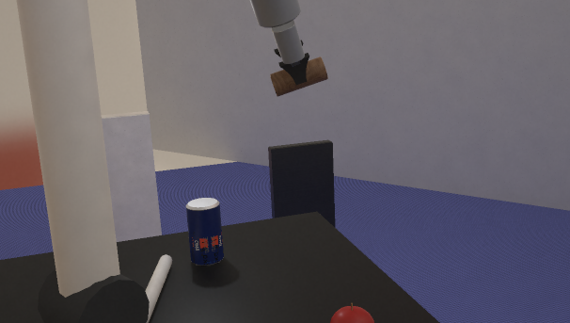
How far does the cylinder near column 288, row 82 lie from the point of view of this shot? Reply in plain English. 79 cm or so.
Is the spot at column 13, row 296 more than 40 cm from where the picture was taken? Yes
Say the depth of the can near column 205, row 232. Reply in plain English. Roughly 99 cm.
Which has the lower depth value, the spot at column 60, row 144 or the spot at column 221, row 249? Reply in plain English. It's the spot at column 60, row 144.
How far into the scene is the spot at column 150, row 244, counting from the camera? Reply in plain English. I'd estimate 113 cm.
dist the cylinder near column 288, row 82 to the spot at column 150, row 244? Reply in plain English. It's about 55 cm.
Give the depth of the spot at column 97, row 137 relative to the camera. Reply in plain English. Roughly 52 cm.
